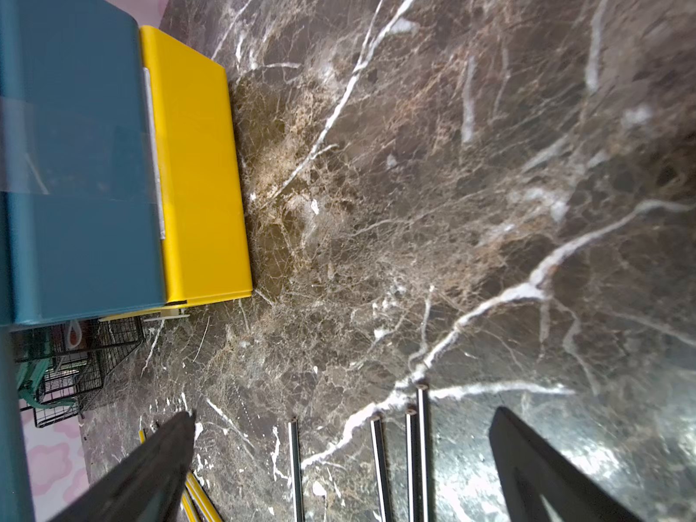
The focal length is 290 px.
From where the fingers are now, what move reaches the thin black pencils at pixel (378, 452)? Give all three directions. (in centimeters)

2.7 cm to the right, 10.6 cm down and 6.0 cm forward.

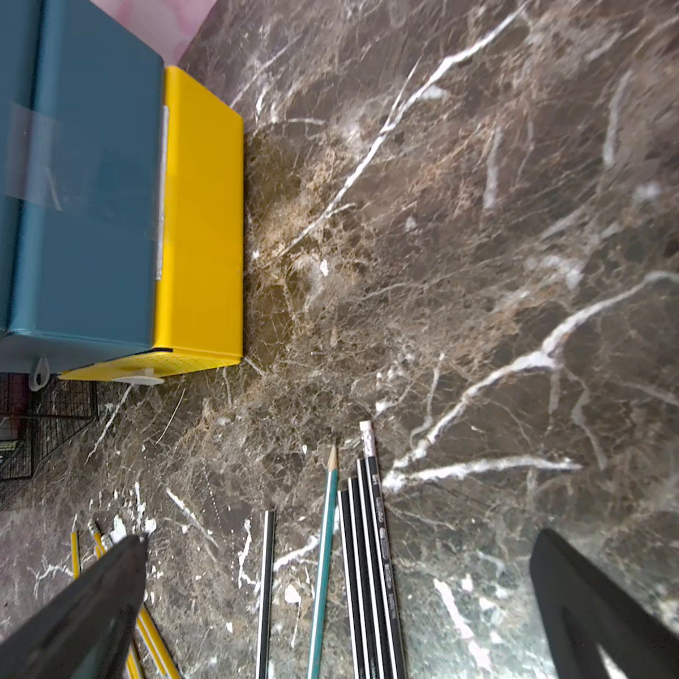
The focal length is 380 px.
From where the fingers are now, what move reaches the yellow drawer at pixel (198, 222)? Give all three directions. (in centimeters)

10.1 cm to the left, 3.5 cm up and 22.6 cm forward.

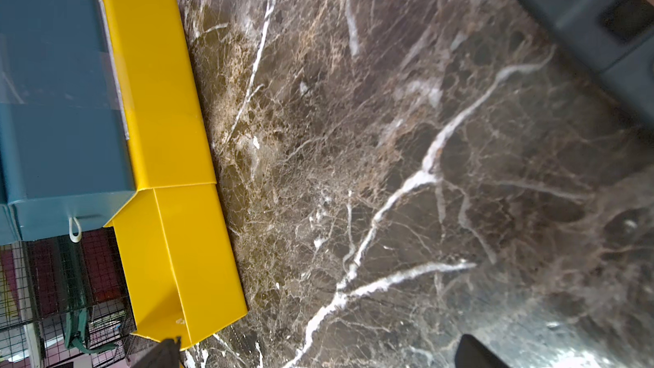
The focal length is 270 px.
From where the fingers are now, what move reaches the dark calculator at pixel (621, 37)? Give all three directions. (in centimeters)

8.8 cm to the right, 9.1 cm up and 2.8 cm forward.

